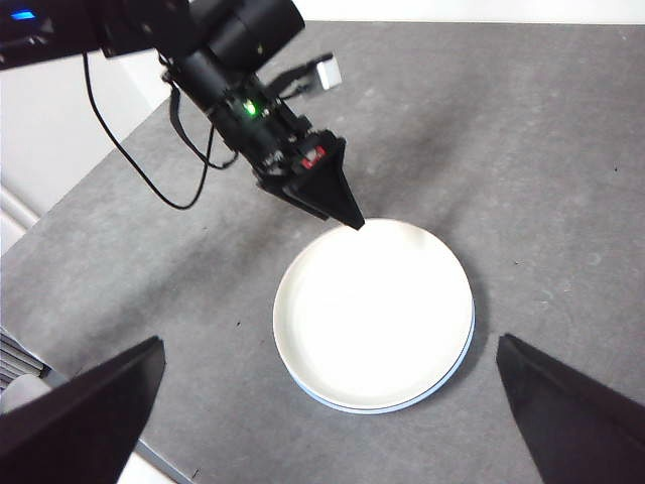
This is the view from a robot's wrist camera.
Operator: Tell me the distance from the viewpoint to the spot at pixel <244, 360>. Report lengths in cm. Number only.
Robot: 49.3
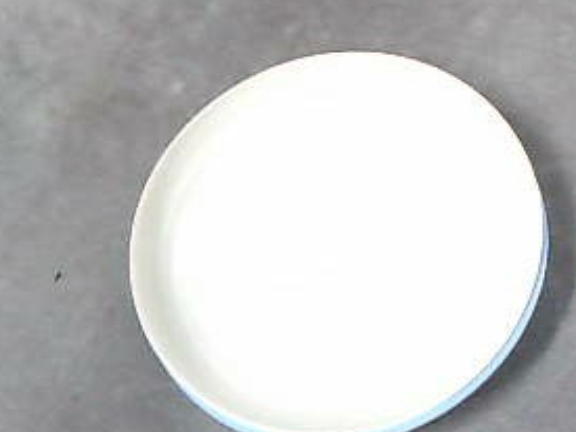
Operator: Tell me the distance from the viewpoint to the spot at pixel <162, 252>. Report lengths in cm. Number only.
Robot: 49.6
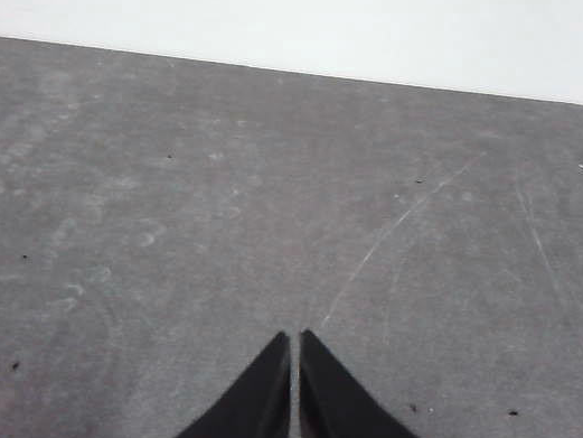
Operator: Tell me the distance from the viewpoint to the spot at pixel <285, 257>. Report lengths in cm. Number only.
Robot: 34.6
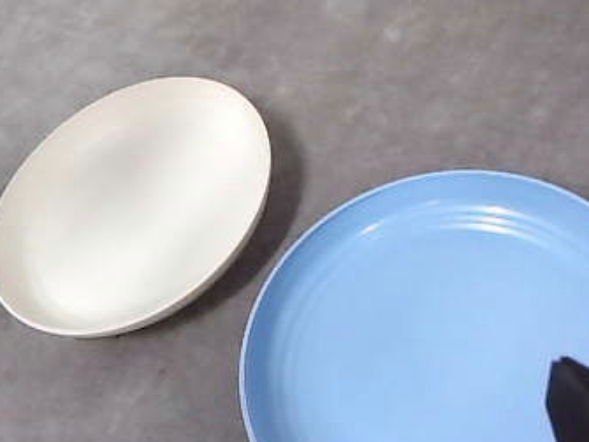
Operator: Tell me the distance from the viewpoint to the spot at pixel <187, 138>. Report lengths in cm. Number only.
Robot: 54.1
